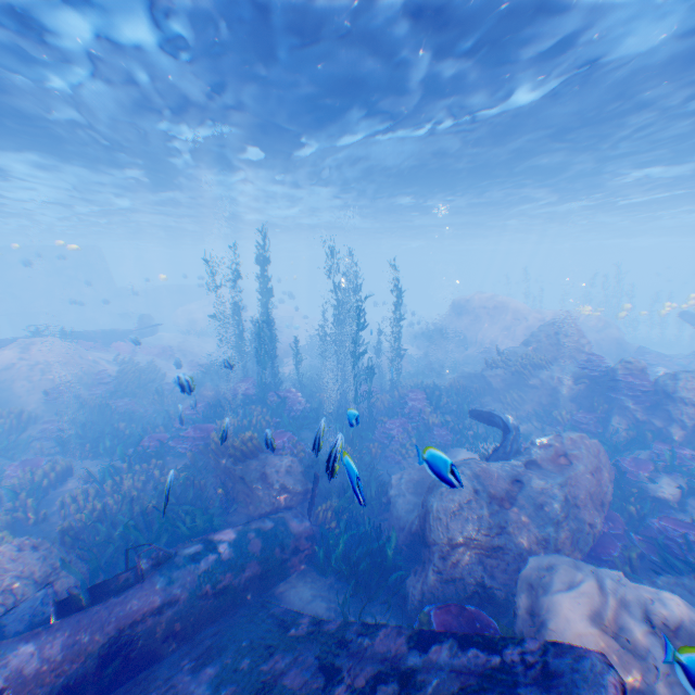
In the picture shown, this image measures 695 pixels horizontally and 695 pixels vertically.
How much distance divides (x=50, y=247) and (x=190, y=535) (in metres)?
44.4

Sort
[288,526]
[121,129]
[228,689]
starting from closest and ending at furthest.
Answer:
[228,689] < [288,526] < [121,129]

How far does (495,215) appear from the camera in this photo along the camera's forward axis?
33.0 m

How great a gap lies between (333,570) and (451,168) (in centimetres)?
2027

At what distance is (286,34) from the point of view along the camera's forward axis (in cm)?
912

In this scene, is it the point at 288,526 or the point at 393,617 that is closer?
the point at 393,617

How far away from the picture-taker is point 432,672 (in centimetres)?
396

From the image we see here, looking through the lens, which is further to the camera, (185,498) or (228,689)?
(185,498)

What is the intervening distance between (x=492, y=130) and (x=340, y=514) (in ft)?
53.4

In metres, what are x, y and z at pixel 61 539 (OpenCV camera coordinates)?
(-6.86, 4.60, 8.34)

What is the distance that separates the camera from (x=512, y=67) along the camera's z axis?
1063cm

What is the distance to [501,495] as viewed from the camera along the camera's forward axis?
25.8 feet

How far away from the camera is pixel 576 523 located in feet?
24.9

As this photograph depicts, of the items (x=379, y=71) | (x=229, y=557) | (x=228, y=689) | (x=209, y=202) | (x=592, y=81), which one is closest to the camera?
(x=228, y=689)

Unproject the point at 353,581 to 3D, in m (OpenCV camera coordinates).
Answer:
(0.12, 4.56, 6.77)

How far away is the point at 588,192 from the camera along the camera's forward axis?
990 inches

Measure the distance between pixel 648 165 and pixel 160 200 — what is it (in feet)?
104

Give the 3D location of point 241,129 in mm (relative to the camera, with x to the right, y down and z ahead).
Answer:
(-4454, -9159, 14617)

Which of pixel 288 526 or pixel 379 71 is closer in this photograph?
pixel 288 526

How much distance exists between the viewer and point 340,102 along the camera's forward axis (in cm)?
1254

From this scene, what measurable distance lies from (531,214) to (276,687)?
3755 centimetres

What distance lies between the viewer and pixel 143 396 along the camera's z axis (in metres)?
18.4

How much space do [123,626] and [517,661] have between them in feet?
17.6
